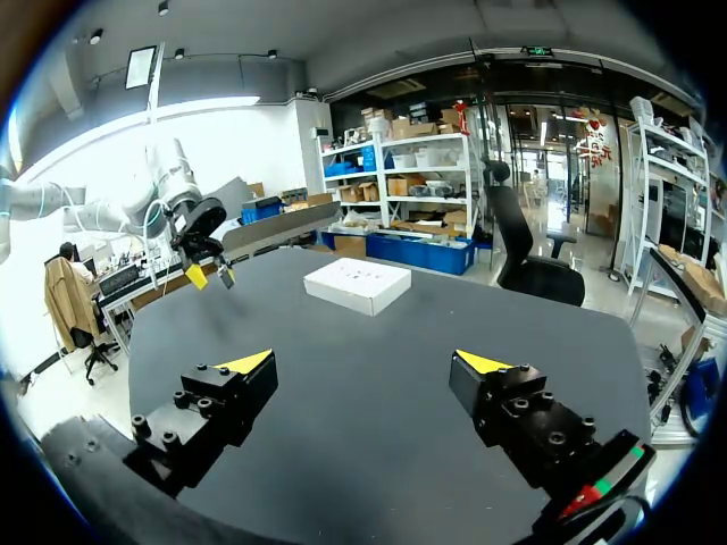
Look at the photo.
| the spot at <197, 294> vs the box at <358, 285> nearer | box at <358, 285> |
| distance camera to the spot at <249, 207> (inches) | 85 |
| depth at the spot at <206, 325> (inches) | 17 |
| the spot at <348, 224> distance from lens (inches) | 130 |
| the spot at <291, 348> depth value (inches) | 14 |
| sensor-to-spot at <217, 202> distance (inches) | 14 |
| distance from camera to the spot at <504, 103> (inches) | 115 |
